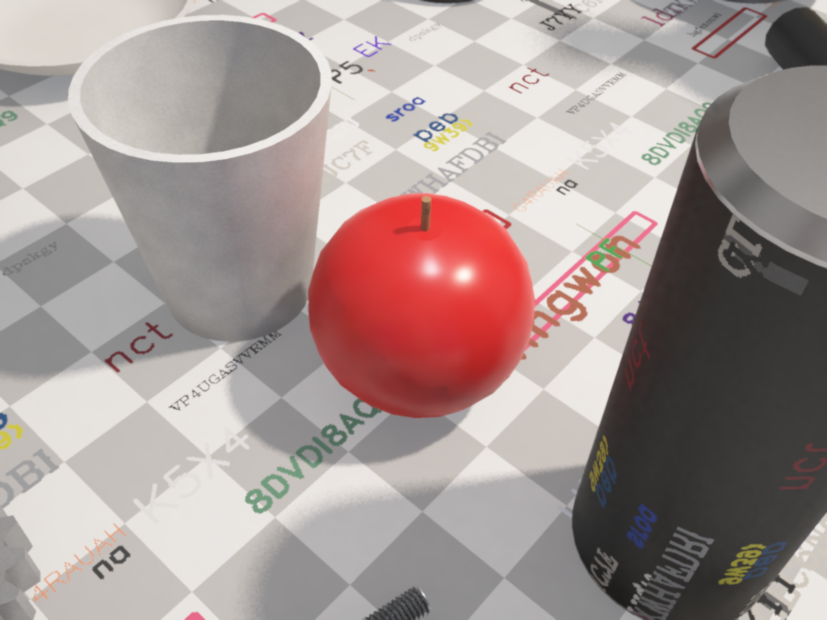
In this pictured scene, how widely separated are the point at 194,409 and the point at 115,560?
0.051 m

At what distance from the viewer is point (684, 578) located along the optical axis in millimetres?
195

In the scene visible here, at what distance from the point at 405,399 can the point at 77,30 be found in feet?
0.889

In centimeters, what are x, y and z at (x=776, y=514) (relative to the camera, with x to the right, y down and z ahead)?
(7.2, 4.1, 17.1)

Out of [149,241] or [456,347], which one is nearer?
[456,347]

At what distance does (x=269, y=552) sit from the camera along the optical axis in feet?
0.755

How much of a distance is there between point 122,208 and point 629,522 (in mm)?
158

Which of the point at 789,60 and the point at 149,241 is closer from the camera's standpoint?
the point at 149,241

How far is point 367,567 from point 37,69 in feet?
0.815

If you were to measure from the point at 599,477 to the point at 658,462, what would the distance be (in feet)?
0.098

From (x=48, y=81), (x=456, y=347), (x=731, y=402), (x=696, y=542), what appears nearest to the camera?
(x=731, y=402)

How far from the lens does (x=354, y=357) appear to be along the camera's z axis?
0.744ft

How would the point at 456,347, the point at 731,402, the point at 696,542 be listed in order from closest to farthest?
the point at 731,402
the point at 696,542
the point at 456,347

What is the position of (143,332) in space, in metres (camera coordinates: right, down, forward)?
(-0.088, 0.007, 0.280)

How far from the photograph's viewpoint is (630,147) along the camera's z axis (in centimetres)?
35.3

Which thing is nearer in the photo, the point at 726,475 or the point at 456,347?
the point at 726,475

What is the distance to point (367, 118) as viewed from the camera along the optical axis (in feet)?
1.187

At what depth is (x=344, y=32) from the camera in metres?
0.407

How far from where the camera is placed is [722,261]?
5.39 inches

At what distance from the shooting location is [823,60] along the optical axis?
1.180 feet

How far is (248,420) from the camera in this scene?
25.8 centimetres

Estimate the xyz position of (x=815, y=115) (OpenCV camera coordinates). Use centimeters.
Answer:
(6.6, -3.2, 14.0)

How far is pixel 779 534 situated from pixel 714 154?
0.284 ft
